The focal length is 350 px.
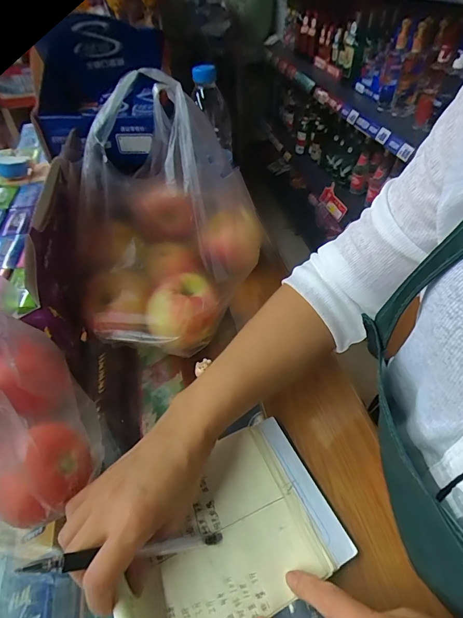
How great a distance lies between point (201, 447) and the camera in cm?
27.6

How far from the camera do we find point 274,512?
0.975ft

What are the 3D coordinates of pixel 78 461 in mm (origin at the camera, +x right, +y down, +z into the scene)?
(-129, 129, 300)

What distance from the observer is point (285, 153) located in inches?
81.48

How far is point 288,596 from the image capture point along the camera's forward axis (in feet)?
0.849

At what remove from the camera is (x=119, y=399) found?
54.7 centimetres

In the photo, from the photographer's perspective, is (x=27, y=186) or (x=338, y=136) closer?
(x=27, y=186)

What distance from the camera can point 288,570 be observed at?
0.884ft

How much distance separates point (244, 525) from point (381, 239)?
256mm

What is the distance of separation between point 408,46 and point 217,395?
1.502m

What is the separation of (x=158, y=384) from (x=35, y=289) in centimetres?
23.1

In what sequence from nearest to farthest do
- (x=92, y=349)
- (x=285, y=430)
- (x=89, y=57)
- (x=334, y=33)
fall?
1. (x=285, y=430)
2. (x=89, y=57)
3. (x=92, y=349)
4. (x=334, y=33)

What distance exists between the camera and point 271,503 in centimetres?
30.2

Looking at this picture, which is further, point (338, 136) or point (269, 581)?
point (338, 136)

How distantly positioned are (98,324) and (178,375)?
14.3cm

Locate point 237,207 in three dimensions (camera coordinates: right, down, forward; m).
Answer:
(0.008, -0.131, 0.460)

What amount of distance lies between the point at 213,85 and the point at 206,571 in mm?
550

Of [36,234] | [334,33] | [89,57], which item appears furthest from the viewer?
[334,33]

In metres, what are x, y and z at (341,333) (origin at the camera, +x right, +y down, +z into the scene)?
(0.104, 0.023, 0.335)

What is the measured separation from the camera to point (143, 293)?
0.387 metres

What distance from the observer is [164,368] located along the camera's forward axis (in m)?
0.508

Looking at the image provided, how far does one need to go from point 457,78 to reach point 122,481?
54.02 inches

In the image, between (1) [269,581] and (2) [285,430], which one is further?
(2) [285,430]
